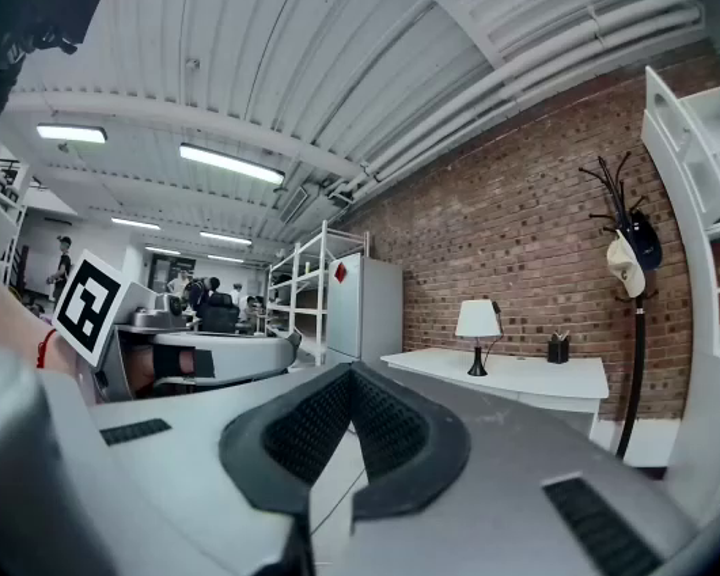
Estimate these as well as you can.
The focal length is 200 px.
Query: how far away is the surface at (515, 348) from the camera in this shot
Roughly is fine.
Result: Around 119cm.
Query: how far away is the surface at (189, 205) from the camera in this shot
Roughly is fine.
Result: Around 329cm.
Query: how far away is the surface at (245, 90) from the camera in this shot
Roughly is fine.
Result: Around 120cm.
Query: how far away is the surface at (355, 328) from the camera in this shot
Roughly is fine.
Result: Around 166cm.
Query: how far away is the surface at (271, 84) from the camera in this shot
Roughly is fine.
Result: Around 120cm.
